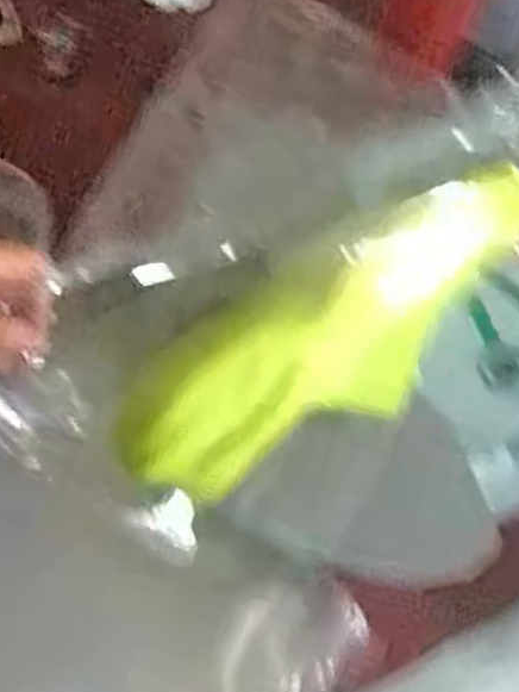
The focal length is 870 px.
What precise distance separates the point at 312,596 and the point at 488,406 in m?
0.181

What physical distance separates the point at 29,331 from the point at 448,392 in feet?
1.026

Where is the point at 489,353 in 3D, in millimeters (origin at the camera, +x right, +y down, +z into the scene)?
(164, 6, 639)

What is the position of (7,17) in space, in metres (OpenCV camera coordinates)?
(-0.221, -0.288, 0.750)

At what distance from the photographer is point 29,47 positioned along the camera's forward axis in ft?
2.450

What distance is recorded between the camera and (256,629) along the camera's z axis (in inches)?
24.01

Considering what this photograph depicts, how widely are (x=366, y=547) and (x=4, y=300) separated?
283mm

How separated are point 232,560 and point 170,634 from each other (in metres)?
0.069

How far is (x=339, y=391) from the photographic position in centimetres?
52.1

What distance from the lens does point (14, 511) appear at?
24.39 inches

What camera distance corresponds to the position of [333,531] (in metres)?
0.566

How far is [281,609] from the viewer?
0.611m

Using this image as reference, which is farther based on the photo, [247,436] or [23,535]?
[23,535]

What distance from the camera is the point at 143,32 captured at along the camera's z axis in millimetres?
766

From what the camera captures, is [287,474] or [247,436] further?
[287,474]

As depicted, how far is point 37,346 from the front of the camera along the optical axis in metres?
0.448

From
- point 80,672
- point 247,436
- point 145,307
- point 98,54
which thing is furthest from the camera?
point 98,54

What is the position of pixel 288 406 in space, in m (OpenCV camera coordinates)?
(0.016, 0.034, 0.480)

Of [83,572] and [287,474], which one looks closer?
[287,474]

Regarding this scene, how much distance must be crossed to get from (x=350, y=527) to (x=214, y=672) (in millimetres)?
151

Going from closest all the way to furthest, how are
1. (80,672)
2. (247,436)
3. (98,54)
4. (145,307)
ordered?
(247,436)
(145,307)
(80,672)
(98,54)

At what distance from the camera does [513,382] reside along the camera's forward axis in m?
0.635

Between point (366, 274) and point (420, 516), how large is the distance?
0.159 meters
